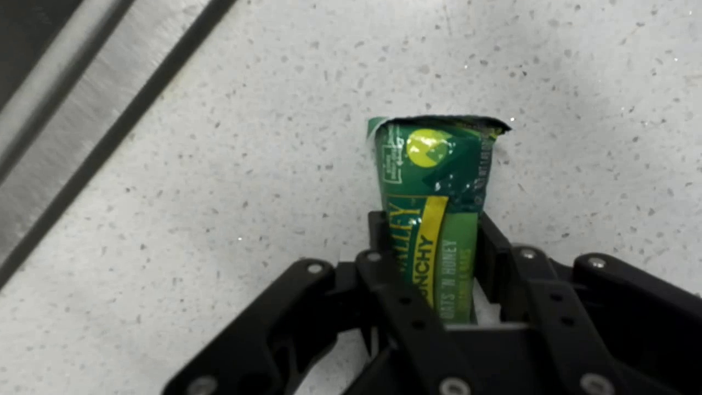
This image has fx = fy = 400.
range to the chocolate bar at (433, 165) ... 14.2 cm
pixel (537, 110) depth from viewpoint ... 16.2 cm
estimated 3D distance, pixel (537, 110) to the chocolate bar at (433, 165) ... 5.6 cm
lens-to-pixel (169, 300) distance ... 19.1 cm
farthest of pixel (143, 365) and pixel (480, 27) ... pixel (143, 365)
